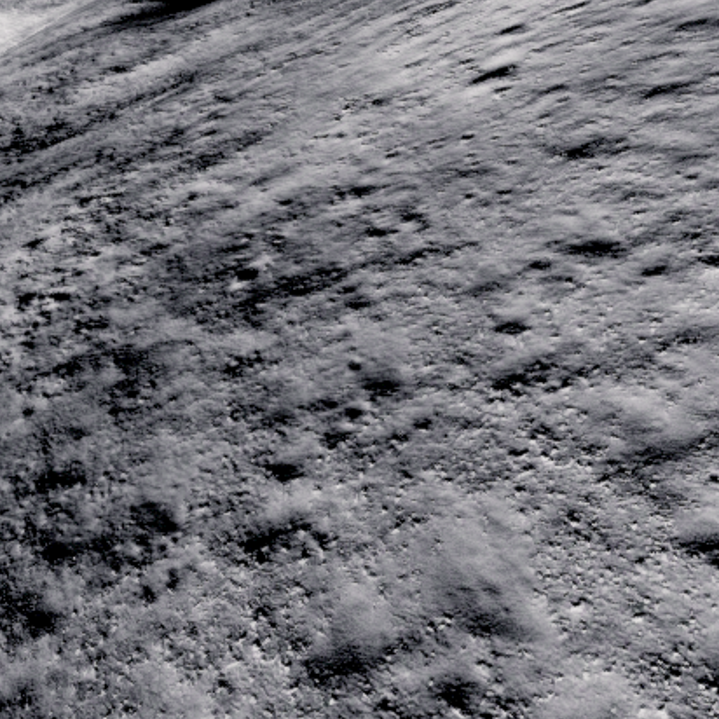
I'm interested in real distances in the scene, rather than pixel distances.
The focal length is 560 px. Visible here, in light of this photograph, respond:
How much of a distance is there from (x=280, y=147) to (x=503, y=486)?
53.6 ft

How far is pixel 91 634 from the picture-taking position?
8807 mm

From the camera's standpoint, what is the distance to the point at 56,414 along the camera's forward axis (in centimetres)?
1354

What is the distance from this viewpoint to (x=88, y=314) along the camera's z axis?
54.8ft

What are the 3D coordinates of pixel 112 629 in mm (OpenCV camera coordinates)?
(-3301, 3590, 8685)

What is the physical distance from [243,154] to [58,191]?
13411 millimetres

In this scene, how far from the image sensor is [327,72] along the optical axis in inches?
938

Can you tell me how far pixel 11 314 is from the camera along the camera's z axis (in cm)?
1933

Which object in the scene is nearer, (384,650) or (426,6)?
(384,650)

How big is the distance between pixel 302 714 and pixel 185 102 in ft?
111

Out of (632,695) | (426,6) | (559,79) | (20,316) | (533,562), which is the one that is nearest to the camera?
(632,695)

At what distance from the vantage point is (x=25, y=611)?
31.9 feet

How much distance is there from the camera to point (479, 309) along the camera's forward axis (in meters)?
9.21

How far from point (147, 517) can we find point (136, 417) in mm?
2736

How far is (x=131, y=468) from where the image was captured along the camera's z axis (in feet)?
35.9

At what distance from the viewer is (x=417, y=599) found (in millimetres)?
6705

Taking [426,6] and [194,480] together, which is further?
[426,6]

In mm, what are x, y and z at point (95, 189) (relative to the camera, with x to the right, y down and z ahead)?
(-12095, -8048, 26502)

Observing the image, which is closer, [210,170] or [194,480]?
[194,480]

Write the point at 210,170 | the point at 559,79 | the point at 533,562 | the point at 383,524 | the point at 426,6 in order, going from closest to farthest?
the point at 533,562
the point at 383,524
the point at 559,79
the point at 210,170
the point at 426,6

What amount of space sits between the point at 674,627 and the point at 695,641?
0.19 m

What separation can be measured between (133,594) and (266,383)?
12.2ft

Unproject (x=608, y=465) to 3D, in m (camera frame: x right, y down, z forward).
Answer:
(2.93, 1.21, 6.48)
